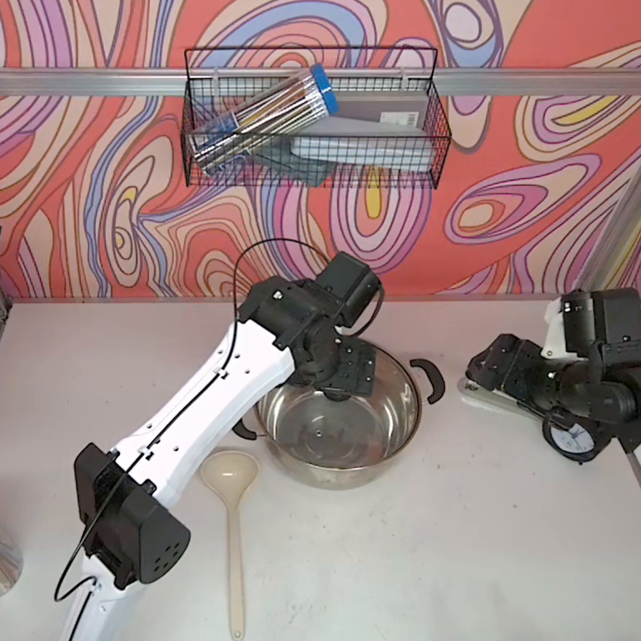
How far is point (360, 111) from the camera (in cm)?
90.1
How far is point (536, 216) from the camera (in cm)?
112.6
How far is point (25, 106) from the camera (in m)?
0.95
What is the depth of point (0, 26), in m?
0.86
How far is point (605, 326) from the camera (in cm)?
55.8
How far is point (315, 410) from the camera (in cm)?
102.7
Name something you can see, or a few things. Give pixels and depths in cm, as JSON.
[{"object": "pen pack blue cap", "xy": [308, 96], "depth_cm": 79.0}, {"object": "grey white box", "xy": [370, 131], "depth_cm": 89.6}]
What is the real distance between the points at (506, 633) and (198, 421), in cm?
59.1
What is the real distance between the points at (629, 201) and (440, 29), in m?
0.47
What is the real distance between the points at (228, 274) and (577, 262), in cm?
69.4
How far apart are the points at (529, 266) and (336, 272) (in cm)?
74.6
